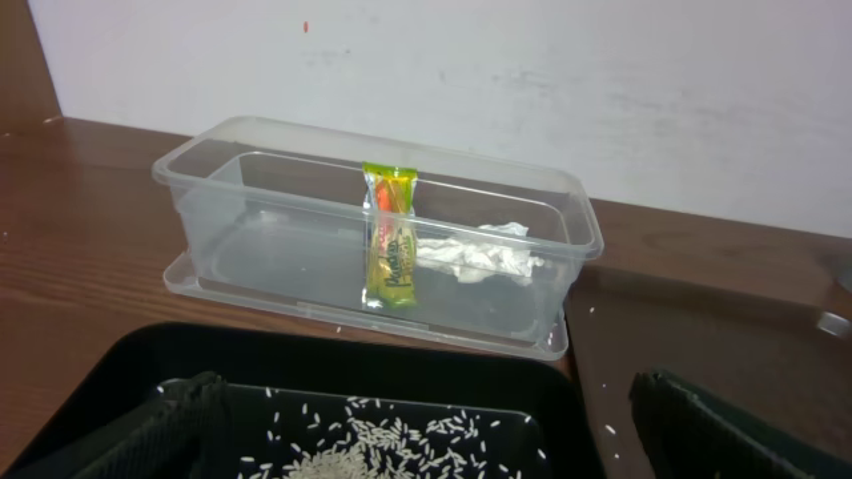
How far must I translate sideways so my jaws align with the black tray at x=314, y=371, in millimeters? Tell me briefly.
Close to 72mm to the left.

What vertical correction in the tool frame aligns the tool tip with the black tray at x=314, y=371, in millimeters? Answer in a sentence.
It's 124mm down in the gripper's frame.

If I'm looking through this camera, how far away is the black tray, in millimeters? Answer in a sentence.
It's roughly 274mm from the lens.

